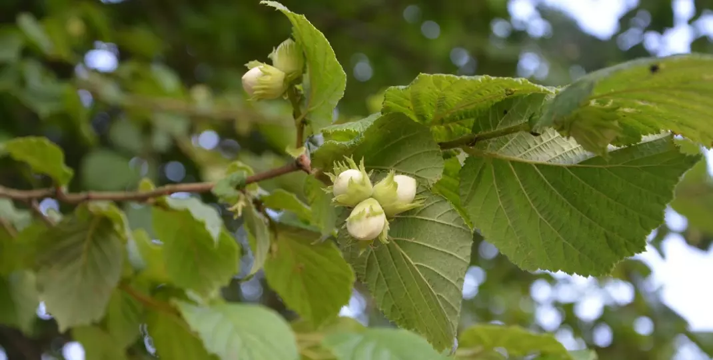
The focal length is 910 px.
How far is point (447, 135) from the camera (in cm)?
40.7
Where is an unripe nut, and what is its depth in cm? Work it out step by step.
Position in the image: (396, 194)
Opposite edges: (374, 189), (422, 201)
Size in pixels = √((422 − 374)² + (201 − 189)²) = 49 px
Real size ≈ 2.1 cm
Distance from the camera = focal length × real size ÷ size in pixels = 910 × 2.1 ÷ 49 = 39.0 cm
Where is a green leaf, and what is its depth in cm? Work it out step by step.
Position in the image: (570, 199)
Opposite edges: (462, 203), (672, 195)
Size in pixels = √((672 − 462)² + (203 − 195)²) = 210 px
Real size ≈ 9.0 cm
Distance from the camera = focal length × real size ÷ size in pixels = 910 × 9.0 ÷ 210 = 39.0 cm
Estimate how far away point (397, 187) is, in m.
0.379
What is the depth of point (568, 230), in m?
0.391
